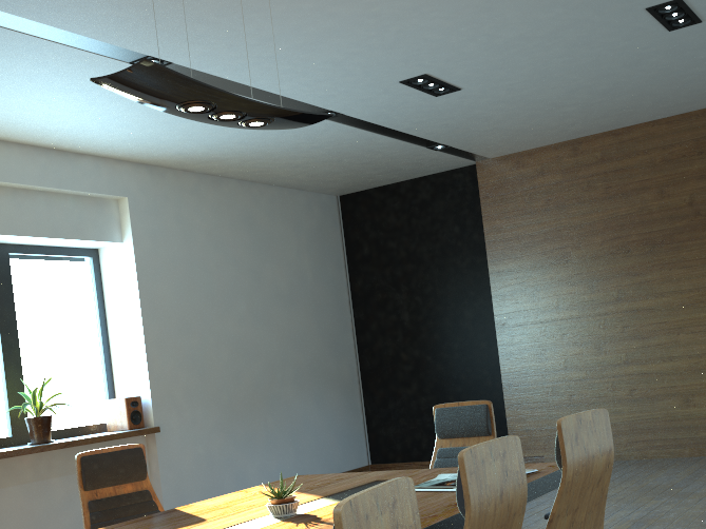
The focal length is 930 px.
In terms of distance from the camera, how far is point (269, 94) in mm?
7921

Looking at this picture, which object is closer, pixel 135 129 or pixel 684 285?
pixel 135 129

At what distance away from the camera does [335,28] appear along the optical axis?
6.59 metres

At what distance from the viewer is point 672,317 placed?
395 inches

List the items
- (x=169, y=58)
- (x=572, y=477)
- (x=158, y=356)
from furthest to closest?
(x=158, y=356) > (x=169, y=58) > (x=572, y=477)

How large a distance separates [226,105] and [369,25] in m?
2.86

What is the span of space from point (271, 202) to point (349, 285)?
1.73m

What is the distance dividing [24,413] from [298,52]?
4269 mm

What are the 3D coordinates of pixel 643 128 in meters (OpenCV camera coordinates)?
(3.20, -1.50, 10.31)

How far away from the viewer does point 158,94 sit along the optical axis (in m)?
3.81

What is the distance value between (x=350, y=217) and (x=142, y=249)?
11.9 ft

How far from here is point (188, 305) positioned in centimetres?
999

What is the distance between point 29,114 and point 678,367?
690 cm

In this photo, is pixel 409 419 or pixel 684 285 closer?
pixel 684 285

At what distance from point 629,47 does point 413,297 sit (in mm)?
5074

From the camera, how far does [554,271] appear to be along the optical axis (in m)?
10.8

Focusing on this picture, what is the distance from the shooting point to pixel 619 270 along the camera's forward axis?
10.4 metres

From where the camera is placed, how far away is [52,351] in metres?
9.11

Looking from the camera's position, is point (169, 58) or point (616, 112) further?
point (616, 112)

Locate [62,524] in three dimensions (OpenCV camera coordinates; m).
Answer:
(-2.60, 2.33, 8.38)

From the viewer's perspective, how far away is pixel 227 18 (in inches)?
245

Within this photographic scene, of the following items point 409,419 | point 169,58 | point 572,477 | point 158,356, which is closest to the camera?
point 572,477

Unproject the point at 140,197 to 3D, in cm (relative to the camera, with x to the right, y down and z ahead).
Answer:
(-213, -66, 970)
